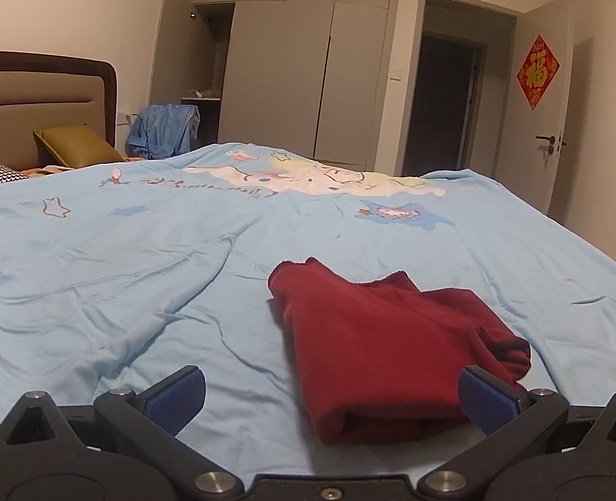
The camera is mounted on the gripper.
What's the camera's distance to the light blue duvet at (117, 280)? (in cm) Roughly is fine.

It's about 47cm away.

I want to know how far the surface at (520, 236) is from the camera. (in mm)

The camera is 916mm from the surface at (520, 236).

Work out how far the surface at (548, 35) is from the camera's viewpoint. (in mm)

Maybe 2073mm.

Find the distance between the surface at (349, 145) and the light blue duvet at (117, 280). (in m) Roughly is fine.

About 2.80m, straight-line.

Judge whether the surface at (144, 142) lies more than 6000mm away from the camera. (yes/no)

No.

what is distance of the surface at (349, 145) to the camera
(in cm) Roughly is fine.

It's about 307cm away.

